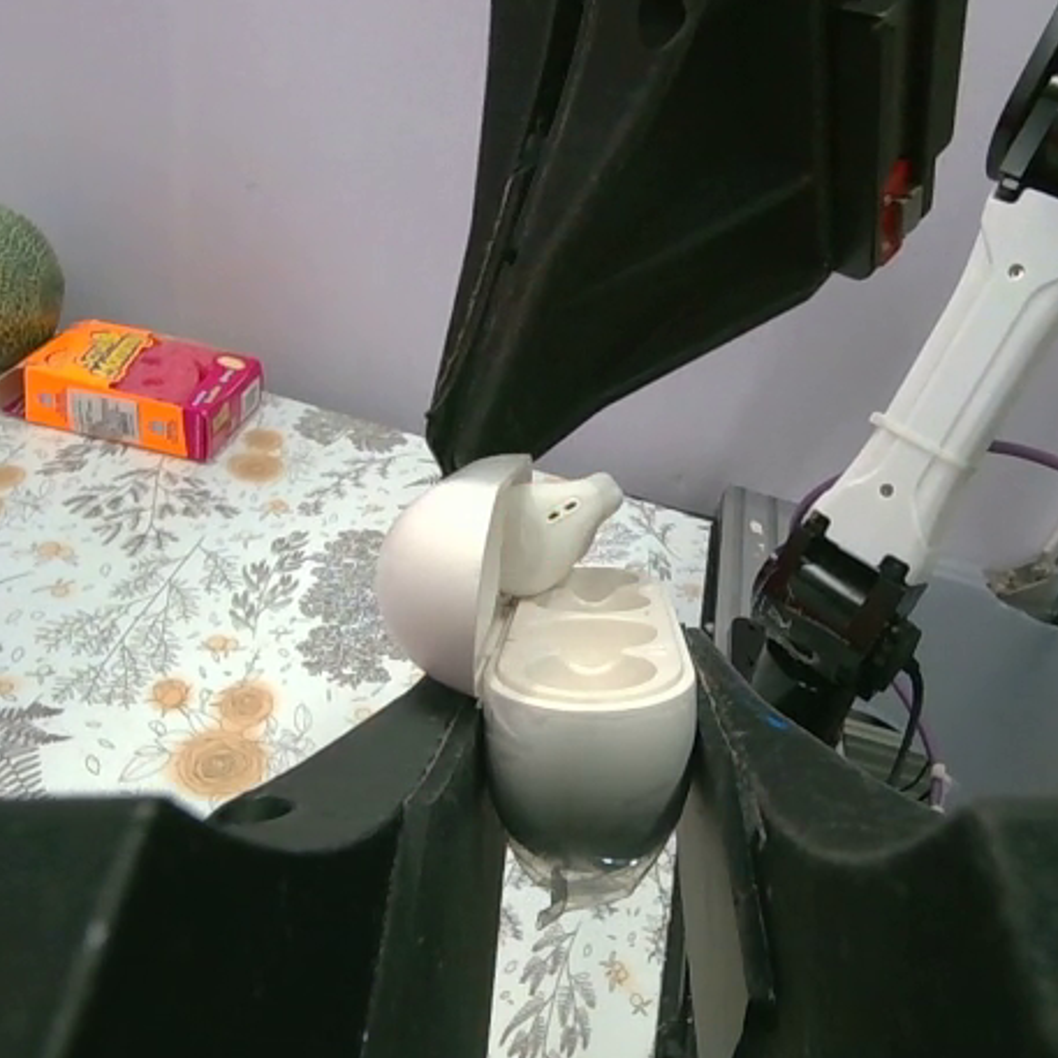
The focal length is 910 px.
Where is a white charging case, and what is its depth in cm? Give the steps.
Location: (570, 656)
Endpoints: (463, 470), (637, 859)
Apparent span = sqrt((637 - 463)^2 + (859 - 470)^2) = 426 px
Actual span ≈ 5.1 cm
Depth = focal length * actual span / apparent span = 910 * 5.1 / 426 = 10.9 cm
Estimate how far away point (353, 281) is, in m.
0.75
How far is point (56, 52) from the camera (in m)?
0.69
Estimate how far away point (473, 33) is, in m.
0.64
